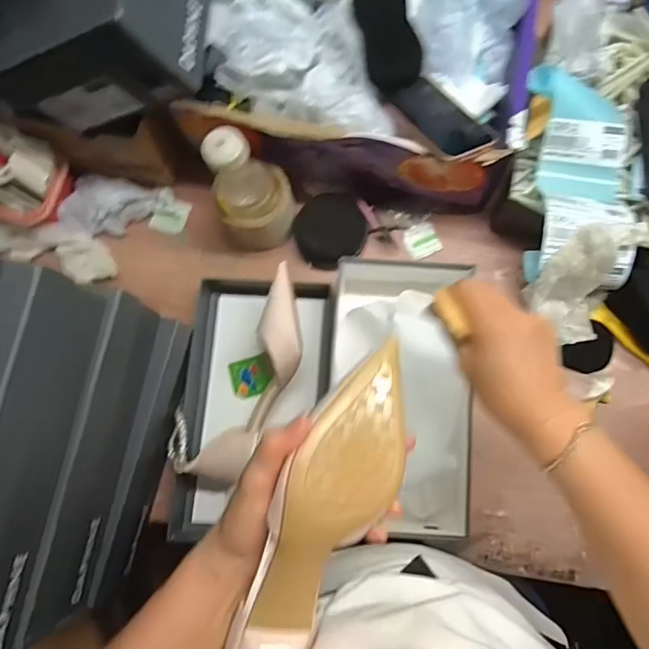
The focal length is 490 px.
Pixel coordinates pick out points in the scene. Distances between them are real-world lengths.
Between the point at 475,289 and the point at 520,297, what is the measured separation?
10.19 inches

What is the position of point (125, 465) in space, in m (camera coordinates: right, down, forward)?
(-0.200, 0.145, 0.534)

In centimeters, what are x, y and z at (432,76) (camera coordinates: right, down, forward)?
(12.9, -29.1, 56.2)

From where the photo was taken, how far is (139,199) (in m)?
0.677

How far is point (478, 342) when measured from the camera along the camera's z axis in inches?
13.61

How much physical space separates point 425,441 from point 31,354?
33.5cm

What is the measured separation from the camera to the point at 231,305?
0.653 meters

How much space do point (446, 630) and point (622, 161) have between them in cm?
55.8

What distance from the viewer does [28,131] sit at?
0.634m

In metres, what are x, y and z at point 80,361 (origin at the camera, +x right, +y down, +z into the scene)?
(-0.201, 0.031, 0.441)

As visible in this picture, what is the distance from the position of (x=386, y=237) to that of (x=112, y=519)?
0.442 metres

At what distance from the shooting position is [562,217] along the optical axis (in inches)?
20.86

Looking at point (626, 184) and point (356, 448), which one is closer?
point (356, 448)

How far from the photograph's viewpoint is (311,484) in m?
0.303

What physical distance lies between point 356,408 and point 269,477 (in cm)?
6.8

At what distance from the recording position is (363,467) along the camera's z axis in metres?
0.313

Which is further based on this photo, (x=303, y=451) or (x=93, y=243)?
(x=93, y=243)

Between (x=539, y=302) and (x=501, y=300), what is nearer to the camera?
(x=501, y=300)

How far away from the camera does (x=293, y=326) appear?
21.94 inches

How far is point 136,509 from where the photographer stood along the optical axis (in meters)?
0.557

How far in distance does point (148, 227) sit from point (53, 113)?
16.6 centimetres

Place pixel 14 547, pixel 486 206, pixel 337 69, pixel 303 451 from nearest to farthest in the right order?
pixel 303 451
pixel 14 547
pixel 337 69
pixel 486 206

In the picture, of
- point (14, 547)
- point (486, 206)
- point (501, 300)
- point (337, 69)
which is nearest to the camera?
point (501, 300)
